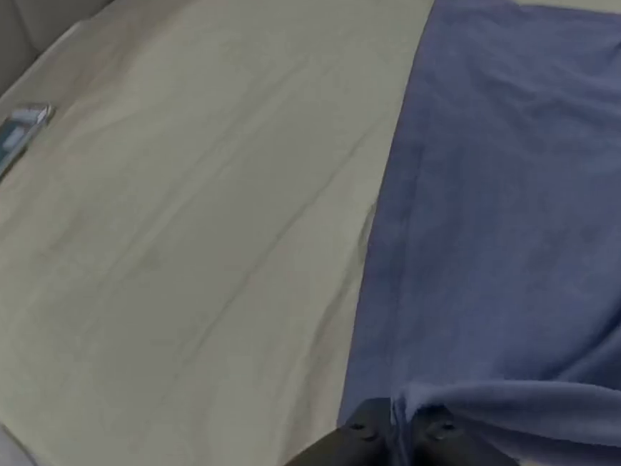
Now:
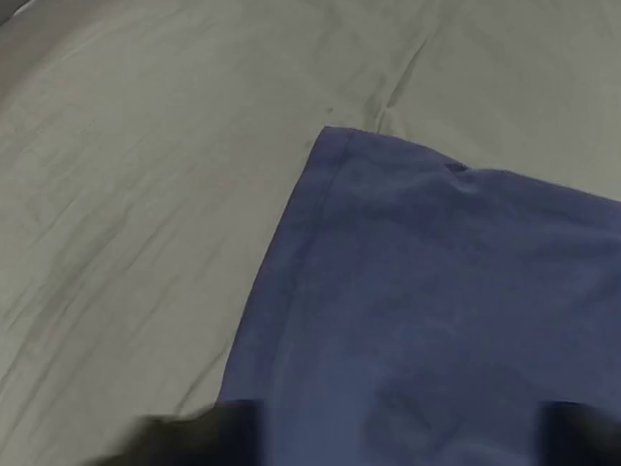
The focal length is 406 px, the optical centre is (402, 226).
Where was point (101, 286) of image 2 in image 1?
[291, 95]
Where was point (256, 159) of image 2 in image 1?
[389, 36]
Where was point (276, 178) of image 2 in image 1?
[405, 44]
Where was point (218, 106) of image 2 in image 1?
[353, 12]
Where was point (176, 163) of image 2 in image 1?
[333, 39]
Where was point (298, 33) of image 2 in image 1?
out of view
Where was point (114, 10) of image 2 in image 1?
out of view
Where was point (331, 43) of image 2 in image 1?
out of view
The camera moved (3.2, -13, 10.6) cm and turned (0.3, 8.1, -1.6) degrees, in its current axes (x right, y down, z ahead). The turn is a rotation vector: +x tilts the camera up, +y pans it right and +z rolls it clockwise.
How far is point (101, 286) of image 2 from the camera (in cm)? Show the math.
Match in image 1: (291, 95)
Lens distortion: too large to triangulate
Estimated depth ≈ 16.7 cm
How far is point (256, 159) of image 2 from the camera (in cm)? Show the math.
Match in image 1: (389, 36)
Lens distortion: too large to triangulate
Estimated depth ≈ 22.8 cm
